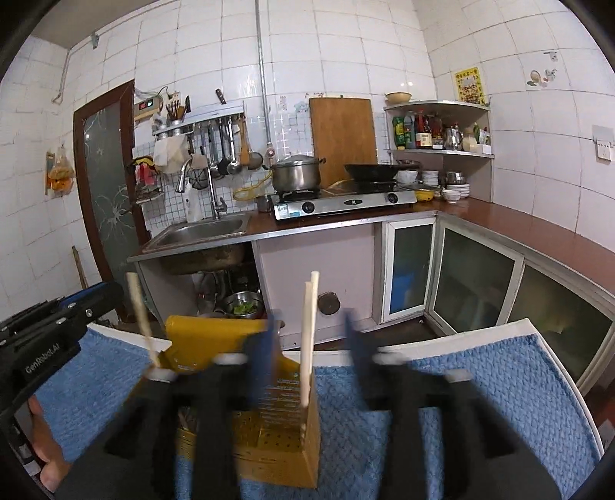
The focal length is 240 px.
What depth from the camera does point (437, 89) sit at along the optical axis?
53.13 inches

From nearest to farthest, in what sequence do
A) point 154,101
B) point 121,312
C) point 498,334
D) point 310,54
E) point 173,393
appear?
point 173,393
point 498,334
point 154,101
point 310,54
point 121,312

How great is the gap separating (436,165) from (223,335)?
6.174 ft

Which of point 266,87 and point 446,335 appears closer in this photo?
point 446,335

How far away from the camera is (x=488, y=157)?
43.53 inches

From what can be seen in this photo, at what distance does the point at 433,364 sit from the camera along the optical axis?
0.282m

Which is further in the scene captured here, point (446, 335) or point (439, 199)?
point (439, 199)

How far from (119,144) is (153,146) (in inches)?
12.49

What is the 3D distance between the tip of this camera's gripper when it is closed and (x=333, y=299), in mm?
1083

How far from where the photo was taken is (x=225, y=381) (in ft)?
0.231

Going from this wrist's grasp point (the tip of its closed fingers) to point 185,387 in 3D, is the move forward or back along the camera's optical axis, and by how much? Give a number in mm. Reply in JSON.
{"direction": "back", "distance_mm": 65}

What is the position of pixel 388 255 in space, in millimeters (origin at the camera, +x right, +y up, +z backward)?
(383, -13, -1090)

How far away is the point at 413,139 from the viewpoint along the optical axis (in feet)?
4.329

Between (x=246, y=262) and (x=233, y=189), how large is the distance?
50.8 centimetres

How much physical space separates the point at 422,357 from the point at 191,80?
5.741ft

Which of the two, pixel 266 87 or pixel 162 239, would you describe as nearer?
pixel 162 239

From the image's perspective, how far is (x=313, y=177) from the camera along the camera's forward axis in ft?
3.595

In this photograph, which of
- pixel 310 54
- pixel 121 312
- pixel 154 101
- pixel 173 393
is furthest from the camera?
pixel 121 312

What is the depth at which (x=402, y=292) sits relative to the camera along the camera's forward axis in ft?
3.975

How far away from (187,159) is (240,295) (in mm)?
791

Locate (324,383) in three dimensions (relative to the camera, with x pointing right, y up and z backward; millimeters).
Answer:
(22, -176, -284)

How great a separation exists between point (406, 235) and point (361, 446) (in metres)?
1.028

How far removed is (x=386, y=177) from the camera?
113.8 centimetres

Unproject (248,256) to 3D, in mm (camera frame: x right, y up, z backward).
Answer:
(-293, -19, -1132)

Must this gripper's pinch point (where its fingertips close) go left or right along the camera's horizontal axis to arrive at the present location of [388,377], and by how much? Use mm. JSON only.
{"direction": "right", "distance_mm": 26}

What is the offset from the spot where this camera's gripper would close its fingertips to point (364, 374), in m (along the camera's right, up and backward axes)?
(0.019, -0.006, 0.056)

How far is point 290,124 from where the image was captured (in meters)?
1.322
